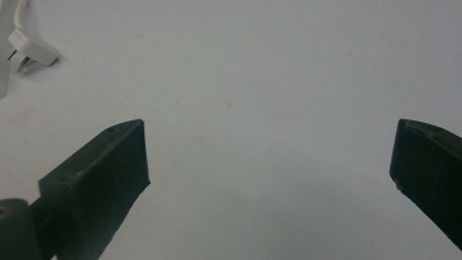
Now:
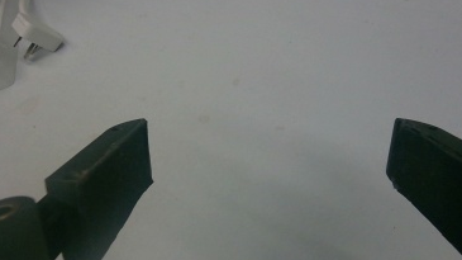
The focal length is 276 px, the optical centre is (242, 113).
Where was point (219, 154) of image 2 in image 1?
[214, 173]
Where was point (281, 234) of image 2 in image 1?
[273, 251]
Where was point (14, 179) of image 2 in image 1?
[4, 194]
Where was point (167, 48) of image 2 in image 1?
[163, 68]
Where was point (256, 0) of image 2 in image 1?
[249, 26]
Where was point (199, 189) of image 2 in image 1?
[194, 207]
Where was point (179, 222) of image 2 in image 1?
[173, 240]
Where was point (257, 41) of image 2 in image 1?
[250, 65]
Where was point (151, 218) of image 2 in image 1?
[146, 236]
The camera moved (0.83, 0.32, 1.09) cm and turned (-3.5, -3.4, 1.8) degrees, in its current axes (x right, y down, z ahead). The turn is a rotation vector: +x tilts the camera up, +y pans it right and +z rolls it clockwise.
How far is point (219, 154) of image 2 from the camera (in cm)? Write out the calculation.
In image 1: (214, 173)
Lens distortion: small
Corrected for the turn = (214, 173) rotated by (3.5, 3.4, -1.8) degrees = (232, 156)
Parallax in x = 232 − 219 = 13 px
Pixels from centre = 232 − 242 = -10 px
Depth = (focal length × move right − pixels from centre × move ahead) ÷ parallax = (276 × 0.83 − (-10) × 1.09) ÷ 13 = (229.08 − (-10.9)) ÷ 13 = 239.98 ÷ 13 = 18.5 cm
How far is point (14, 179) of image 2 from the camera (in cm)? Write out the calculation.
In image 1: (4, 194)
Lens distortion: small
Corrected for the turn = (4, 194) rotated by (3.5, 3.4, -1.8) degrees = (37, 179)
Parallax in x = 37 − 14 = 23 px
Pixels from centre = 37 − 242 = -205 px
Depth = (focal length × move right − pixels from centre × move ahead) ÷ parallax = (276 × 0.83 − (-205) × 1.09) ÷ 23 = (229.08 − (-223.45)) ÷ 23 = 452.53 ÷ 23 = 19.7 cm
